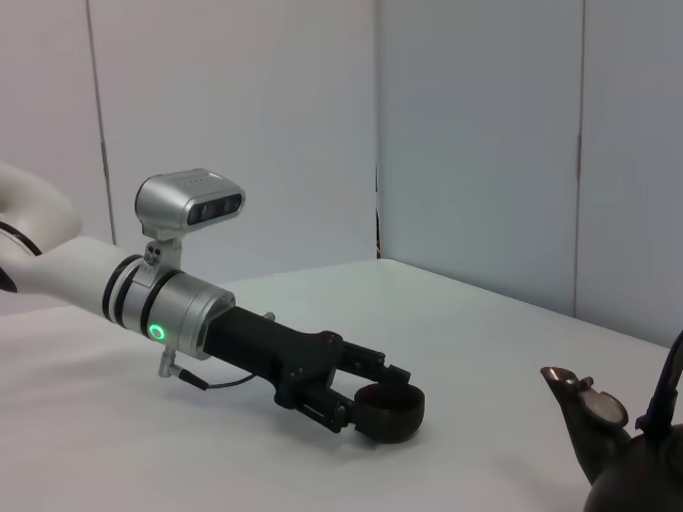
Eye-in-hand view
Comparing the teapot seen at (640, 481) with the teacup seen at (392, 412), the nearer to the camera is the teapot.
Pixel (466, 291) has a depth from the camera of 84 centimeters.
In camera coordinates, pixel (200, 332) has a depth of 47 centimeters.
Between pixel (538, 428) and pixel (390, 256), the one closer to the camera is pixel (538, 428).
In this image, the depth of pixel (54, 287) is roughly 49 centimeters.
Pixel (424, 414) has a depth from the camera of 50 centimeters.
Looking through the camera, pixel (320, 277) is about 94 centimeters away.
